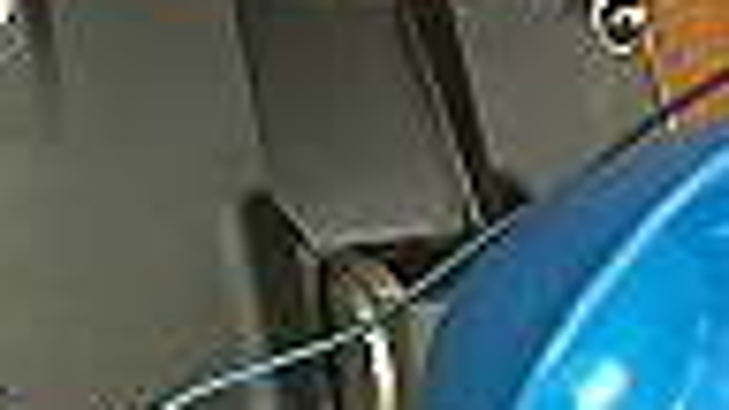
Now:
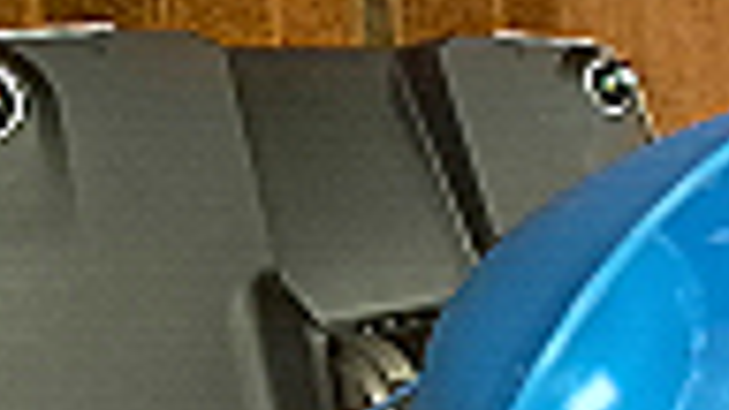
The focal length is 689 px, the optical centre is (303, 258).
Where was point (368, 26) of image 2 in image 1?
out of view
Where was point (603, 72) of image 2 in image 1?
[611, 8]
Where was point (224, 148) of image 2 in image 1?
[219, 61]
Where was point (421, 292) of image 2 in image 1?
[414, 221]
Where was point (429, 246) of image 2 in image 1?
[425, 178]
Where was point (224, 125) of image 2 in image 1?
[220, 38]
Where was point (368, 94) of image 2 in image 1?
[370, 20]
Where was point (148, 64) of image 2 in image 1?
out of view
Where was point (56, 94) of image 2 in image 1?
out of view
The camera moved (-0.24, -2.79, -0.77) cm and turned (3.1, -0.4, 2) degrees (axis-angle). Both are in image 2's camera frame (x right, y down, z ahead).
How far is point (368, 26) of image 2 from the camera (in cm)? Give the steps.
In image 1: out of view, so can't triangulate
Depth by eye ≈ 90.4 cm
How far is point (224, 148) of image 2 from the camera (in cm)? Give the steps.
In image 1: (219, 61)
Lens distortion: small
Corrected for the turn = (219, 61) rotated by (-3.1, 0.4, -2) degrees = (219, 104)
Shift in y = 104 − 148 = -44 px
Pixels from centre = 104 − 258 = -154 px
Depth = (focal length × move down − pixels from centre × move ahead) ÷ shift = (689 × (-2.79) − (-154) × (-0.77)) ÷ (-44) = (-1922.31 − 118.58) ÷ (-44) = -2040.89 ÷ (-44) = 46.4 cm
